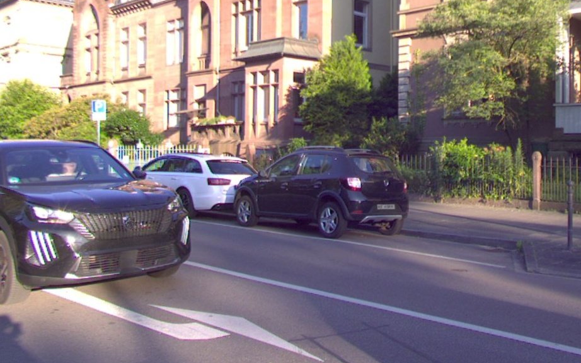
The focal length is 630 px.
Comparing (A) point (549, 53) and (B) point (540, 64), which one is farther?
(B) point (540, 64)

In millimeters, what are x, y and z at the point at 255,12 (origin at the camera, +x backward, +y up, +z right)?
(-31973, 8302, -1721)

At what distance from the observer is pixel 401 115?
76.5 feet

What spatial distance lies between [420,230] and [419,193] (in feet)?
15.8

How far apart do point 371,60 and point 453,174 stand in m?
16.0

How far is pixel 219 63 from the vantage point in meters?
34.3

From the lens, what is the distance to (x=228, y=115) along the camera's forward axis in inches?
1330

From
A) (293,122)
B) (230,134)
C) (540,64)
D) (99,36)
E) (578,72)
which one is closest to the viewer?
(578,72)

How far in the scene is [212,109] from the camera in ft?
113

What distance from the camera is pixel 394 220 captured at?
37.1 ft

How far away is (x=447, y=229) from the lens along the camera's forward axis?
1212 centimetres

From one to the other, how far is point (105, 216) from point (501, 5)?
1435 centimetres

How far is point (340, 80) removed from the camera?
24.6 m

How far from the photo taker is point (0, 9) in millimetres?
58662

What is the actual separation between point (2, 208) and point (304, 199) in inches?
231

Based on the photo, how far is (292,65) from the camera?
91.5ft

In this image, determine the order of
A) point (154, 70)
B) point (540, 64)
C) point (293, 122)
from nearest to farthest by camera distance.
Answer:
point (540, 64) → point (293, 122) → point (154, 70)

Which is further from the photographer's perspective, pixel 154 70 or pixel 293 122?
pixel 154 70

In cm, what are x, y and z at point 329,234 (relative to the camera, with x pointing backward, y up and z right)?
(-1110, -90, 70)

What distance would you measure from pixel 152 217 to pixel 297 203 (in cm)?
548

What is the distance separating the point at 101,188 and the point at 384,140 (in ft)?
52.4

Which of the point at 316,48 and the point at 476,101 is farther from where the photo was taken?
the point at 316,48

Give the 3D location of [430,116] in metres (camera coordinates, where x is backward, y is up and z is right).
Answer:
(-22.34, 2.27, 5.09)
